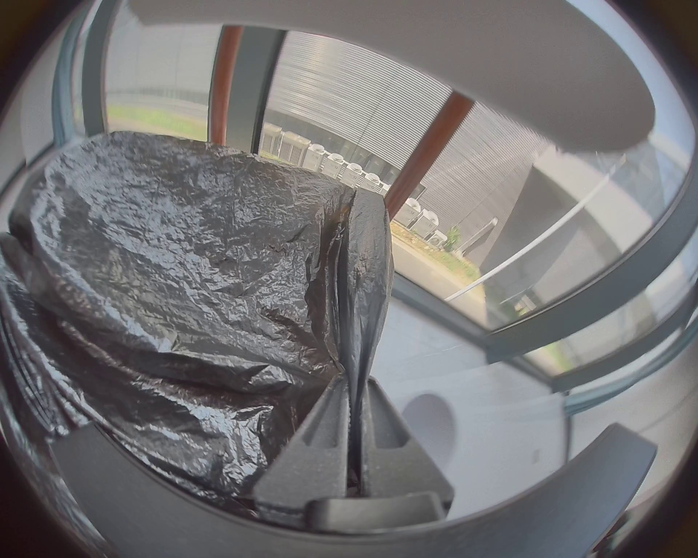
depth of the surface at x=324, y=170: 54.5 cm
